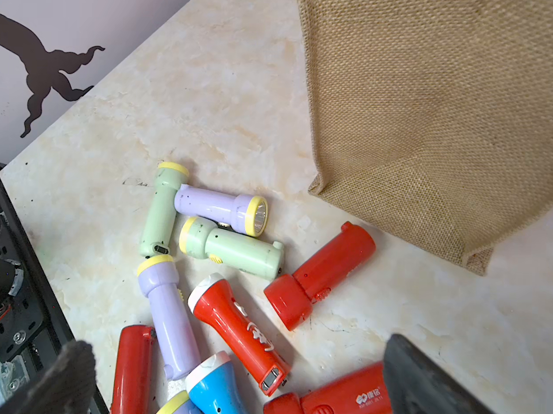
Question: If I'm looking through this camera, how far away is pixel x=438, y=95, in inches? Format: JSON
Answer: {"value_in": 8.5}

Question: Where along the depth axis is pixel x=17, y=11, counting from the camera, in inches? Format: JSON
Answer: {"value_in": 18.0}

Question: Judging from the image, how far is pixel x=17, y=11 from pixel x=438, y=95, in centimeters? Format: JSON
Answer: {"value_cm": 67.5}

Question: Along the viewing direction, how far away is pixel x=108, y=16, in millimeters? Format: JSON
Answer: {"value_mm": 573}

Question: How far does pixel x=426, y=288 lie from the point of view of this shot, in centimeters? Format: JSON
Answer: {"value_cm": 32.6}

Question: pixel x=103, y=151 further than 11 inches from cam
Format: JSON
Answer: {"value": true}

